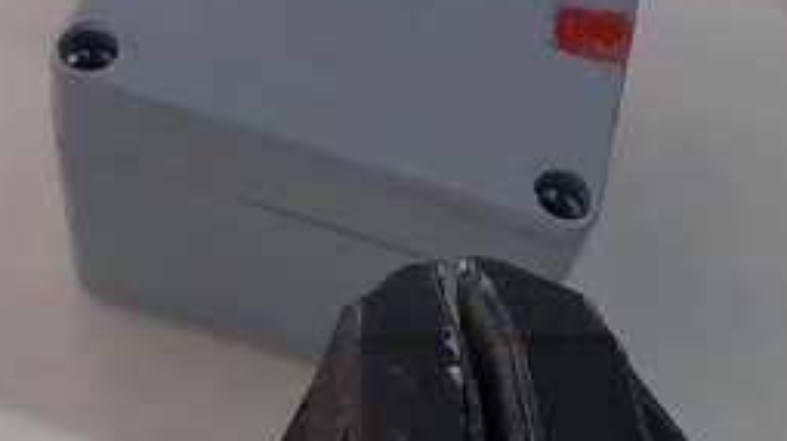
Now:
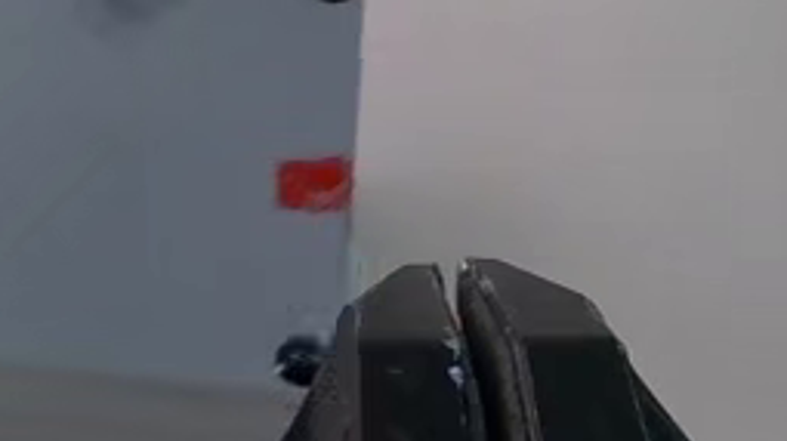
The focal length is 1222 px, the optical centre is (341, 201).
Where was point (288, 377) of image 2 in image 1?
[548, 208]
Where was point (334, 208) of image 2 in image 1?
[611, 60]
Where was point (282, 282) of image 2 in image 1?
[549, 119]
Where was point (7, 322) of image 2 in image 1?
[270, 89]
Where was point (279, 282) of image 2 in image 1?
[546, 118]
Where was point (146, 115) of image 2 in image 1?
out of view
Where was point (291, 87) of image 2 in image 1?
out of view
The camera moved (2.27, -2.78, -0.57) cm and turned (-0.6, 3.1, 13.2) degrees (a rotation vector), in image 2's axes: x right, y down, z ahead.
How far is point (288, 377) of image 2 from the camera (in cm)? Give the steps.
In image 1: (548, 208)
Lens distortion: small
Corrected for the turn = (548, 208) rotated by (0.6, -3.1, -13.2) degrees = (476, 156)
Disparity in y = 156 - 377 = -221 px
Pixels from centre = 156 - 201 = -45 px
Depth = (focal length × move down - pixels from centre × move ahead) / disparity = (1222 × (-2.78) - (-45) × (-0.57)) / (-221) = (-3397.16 - 25.65) / (-221) = -3422.81 / (-221) = 15.5 cm
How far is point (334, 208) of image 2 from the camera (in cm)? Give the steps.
In image 1: (611, 60)
Lens distortion: small
Corrected for the turn = (611, 60) rotated by (0.6, -3.1, -13.2) degrees = (503, -1)
Disparity in y = -1 - 208 = -209 px
Pixels from centre = -1 - 201 = -202 px
Depth = (focal length × move down - pixels from centre × move ahead) / disparity = (1222 × (-2.78) - (-202) × (-0.57)) / (-209) = (-3397.16 - 115.14) / (-209) = -3512.3 / (-209) = 16.8 cm
